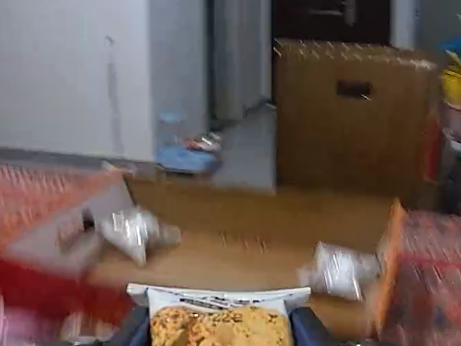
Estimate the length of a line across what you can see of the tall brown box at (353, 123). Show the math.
Physical size ≈ 39.0 cm
Opposite edges: (277, 118), (438, 130)
Size in the image = sqrt((438 - 277)^2 + (130 - 118)^2) = 161 px
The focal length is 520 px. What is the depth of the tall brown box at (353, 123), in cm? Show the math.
Distance from the camera = focal length * physical size / size in the image = 520 * 39.0 / 161 = 126.0 cm
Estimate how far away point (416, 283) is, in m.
0.488
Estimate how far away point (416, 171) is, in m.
1.149
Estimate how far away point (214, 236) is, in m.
0.581
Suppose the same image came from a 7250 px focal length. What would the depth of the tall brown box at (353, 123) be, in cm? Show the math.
Distance from the camera = focal length * physical size / size in the image = 7250 * 39.0 / 161 = 1756.2 cm
